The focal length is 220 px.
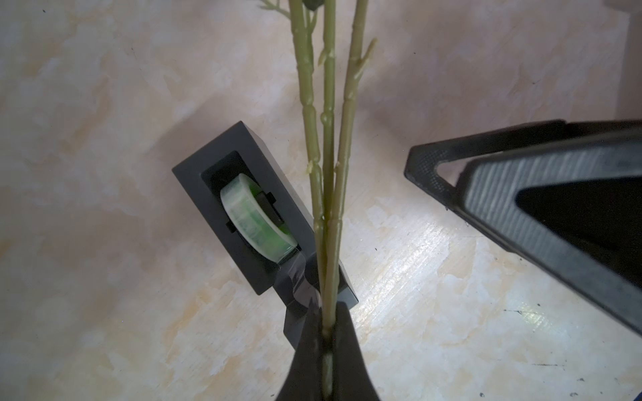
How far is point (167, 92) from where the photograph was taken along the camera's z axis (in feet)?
0.539

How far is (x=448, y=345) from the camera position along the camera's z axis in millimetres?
191

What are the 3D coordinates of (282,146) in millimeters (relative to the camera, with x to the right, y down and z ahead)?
(-31, -34, 173)

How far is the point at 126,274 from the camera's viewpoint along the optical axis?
0.546 ft

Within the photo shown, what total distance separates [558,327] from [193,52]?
372 millimetres

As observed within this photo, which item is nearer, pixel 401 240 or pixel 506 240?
pixel 506 240

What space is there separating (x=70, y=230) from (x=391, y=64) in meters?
0.266

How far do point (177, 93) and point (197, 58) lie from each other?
0.028 meters

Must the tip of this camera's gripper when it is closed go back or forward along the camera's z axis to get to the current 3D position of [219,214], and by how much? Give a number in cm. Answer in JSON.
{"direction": "forward", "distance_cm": 2.1}

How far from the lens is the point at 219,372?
0.575ft

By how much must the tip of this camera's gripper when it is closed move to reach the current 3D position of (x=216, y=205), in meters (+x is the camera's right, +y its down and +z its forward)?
(-0.055, -0.045, 0.021)

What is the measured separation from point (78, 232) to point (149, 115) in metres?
0.095

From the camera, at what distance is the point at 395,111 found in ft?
0.589

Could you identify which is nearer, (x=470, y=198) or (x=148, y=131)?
(x=470, y=198)

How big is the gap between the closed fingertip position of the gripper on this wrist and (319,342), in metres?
0.022

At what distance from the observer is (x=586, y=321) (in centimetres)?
20.2

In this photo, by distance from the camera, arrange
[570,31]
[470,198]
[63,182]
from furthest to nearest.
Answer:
1. [570,31]
2. [63,182]
3. [470,198]

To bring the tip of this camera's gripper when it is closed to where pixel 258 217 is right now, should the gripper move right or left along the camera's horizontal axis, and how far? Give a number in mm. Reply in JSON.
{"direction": "left", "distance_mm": 31}

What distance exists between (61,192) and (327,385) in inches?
8.52

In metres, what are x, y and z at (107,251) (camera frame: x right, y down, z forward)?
(-0.159, 0.040, 0.165)

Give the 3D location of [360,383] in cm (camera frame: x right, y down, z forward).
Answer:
(1.0, 4.7, 5.9)

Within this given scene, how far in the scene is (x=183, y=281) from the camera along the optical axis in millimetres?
170

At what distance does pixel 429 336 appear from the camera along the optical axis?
190 mm

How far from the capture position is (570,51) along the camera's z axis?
0.190 m

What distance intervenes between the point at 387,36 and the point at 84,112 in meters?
0.230

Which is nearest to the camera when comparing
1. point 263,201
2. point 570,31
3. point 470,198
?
point 470,198

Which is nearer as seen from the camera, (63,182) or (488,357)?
(63,182)
